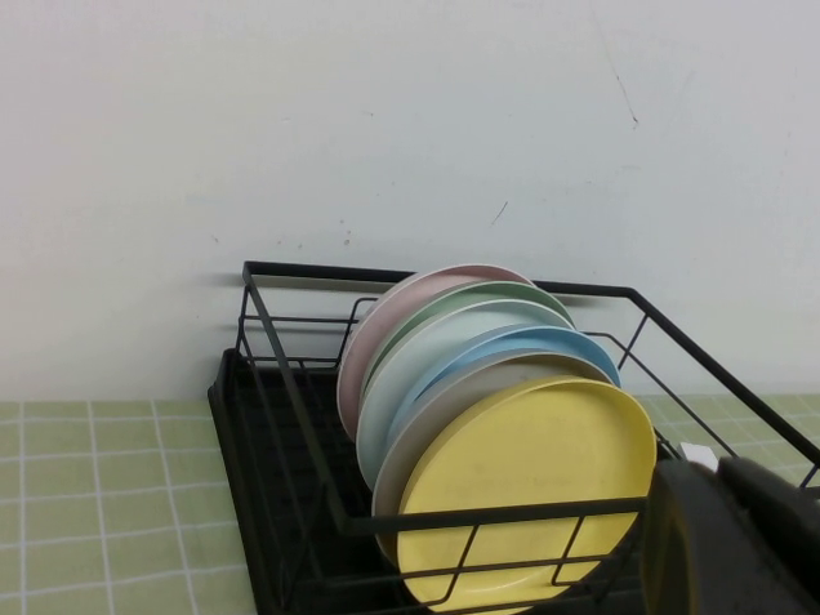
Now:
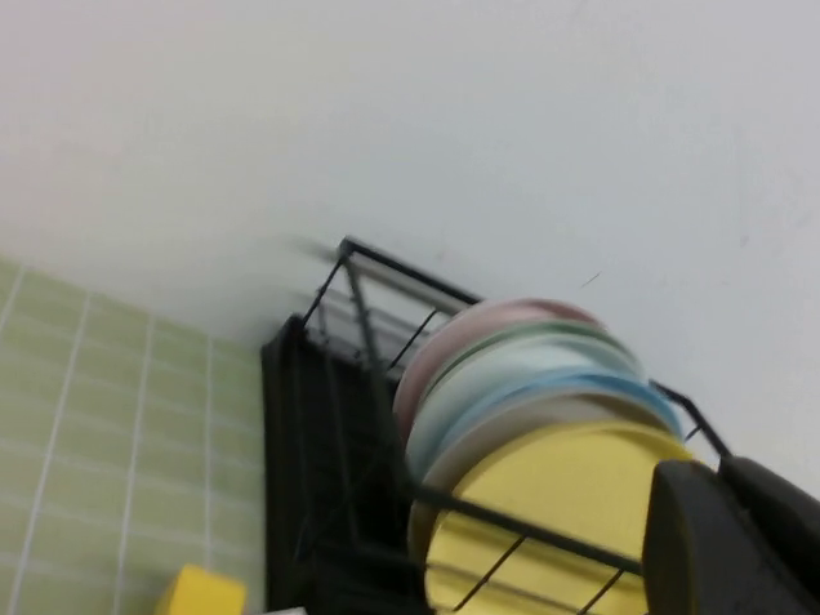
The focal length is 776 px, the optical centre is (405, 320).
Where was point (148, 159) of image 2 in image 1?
[24, 262]
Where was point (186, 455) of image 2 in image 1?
[156, 538]
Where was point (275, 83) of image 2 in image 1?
[116, 148]
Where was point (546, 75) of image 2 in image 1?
[380, 43]
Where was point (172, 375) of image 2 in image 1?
[123, 459]
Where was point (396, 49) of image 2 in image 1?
[222, 73]
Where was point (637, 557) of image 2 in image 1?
[598, 491]
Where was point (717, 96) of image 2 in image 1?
out of view
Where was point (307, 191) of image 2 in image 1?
[191, 234]
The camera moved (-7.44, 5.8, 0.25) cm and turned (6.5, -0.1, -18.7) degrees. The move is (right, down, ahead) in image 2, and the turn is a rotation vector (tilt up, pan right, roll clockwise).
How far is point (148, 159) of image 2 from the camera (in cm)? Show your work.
In image 1: (24, 262)
Lens distortion: small
Corrected for the turn = (24, 262) rotated by (-6.5, 0.1, 18.7) degrees = (54, 231)
Parallax in x = 54 - 148 = -94 px
Pixels from centre = 54 - 405 = -351 px
Depth = (focal length × move right - pixels from centre × move ahead) / parallax = (776 × (-7.44) - (-351) × 0.25) / (-94) = (-5773.44 - (-87.75)) / (-94) = -5685.69 / (-94) = 60.5 cm
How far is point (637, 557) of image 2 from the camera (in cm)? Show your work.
In image 1: (598, 491)
Lens distortion: small
Corrected for the turn = (598, 491) rotated by (-6.5, 0.1, 18.7) degrees = (524, 641)
Parallax in x = 524 - 637 = -113 px
Pixels from centre = 524 - 405 = 119 px
Depth = (focal length × move right - pixels from centre × move ahead) / parallax = (776 × (-7.44) - 119 × 0.25) / (-113) = (-5773.44 - 29.75) / (-113) = -5803.19 / (-113) = 51.4 cm
